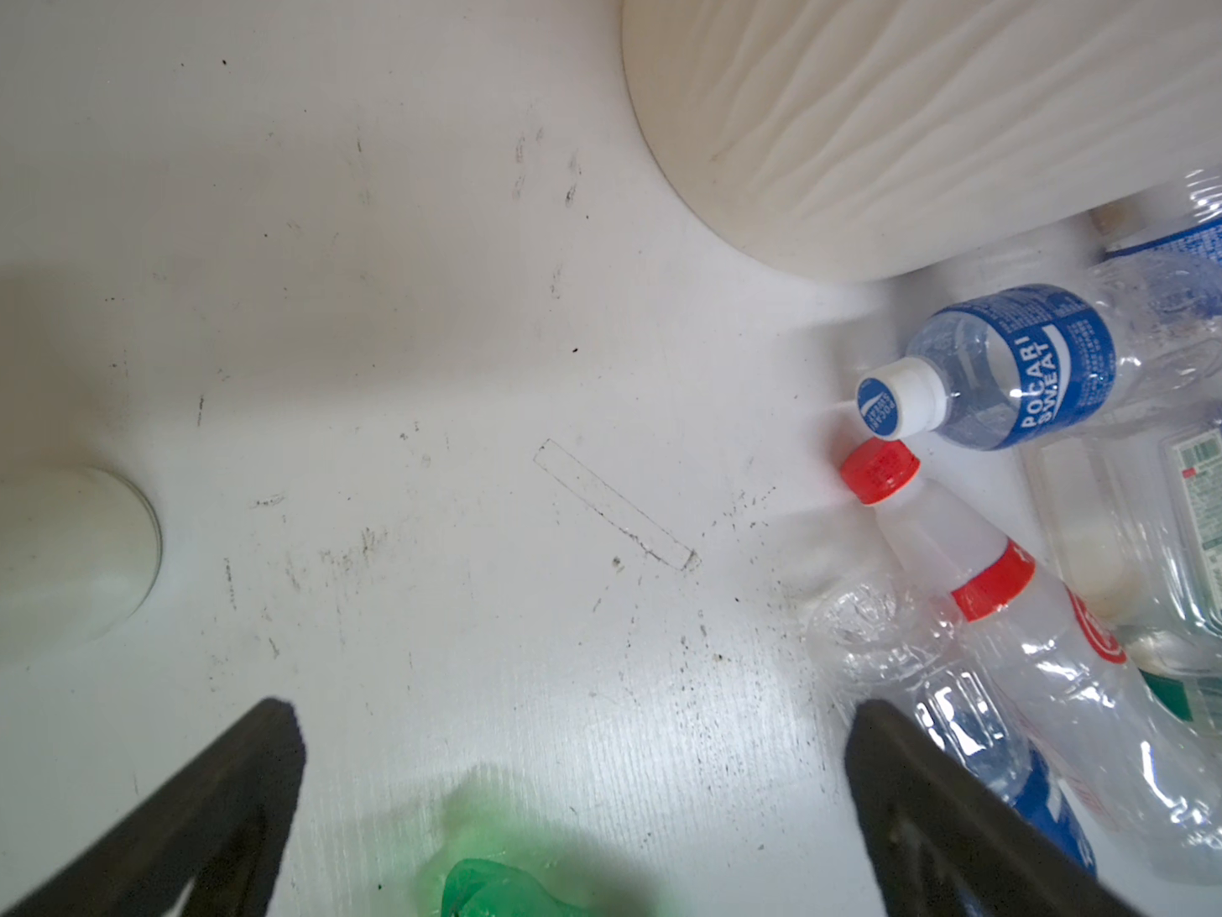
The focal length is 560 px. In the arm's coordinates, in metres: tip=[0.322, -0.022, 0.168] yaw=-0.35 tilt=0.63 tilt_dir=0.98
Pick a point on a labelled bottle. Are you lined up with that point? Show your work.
Labelled bottle: pixel (1017, 362)
Spot straight below the gripper: (517, 587)
Error right in the picture ≈ 0.192 m
Error up in the picture ≈ 0.085 m
Picture right, in the arm's axes = (cos(yaw), sin(yaw)) = (cos(-0.35), sin(-0.35)) = (0.939, -0.343)
Picture up, in the arm's axes = (-sin(yaw), cos(yaw)) = (0.343, 0.939)
Move = error right × picture right + error up × picture up = 0.192 × (0.939, -0.343) + 0.085 × (0.343, 0.939) = (0.209, 0.014) m
Goal = tip + move = (0.322, -0.022) + (0.209, 0.014) = (0.531, -0.008) m
Length of the move = √(0.209² + 0.014²) = 0.209 m
Lined up (within 0.02 m)? 0.209 ≥ 0.02, so no
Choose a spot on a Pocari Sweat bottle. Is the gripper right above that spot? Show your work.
Pocari Sweat bottle: pixel (1208, 215)
Spot straight below the gripper: (517, 587)
Error right in the picture ≈ 0.315 m
Error up in the picture ≈ 0.155 m
Picture right, in the arm's axes = (cos(yaw), sin(yaw)) = (cos(-0.35), sin(-0.35)) = (0.939, -0.343)
Picture up, in the arm's axes = (-sin(yaw), cos(yaw)) = (0.343, 0.939)
Move = error right × picture right + error up × picture up = 0.315 × (0.939, -0.343) + 0.155 × (0.343, 0.939) = (0.349, 0.037) m
Goal = tip + move = (0.322, -0.022) + (0.349, 0.037) = (0.671, 0.015) m
Length of the move = √(0.349² + 0.037²) = 0.351 m
Lined up (within 0.02 m)? 0.351 ≥ 0.02, so no
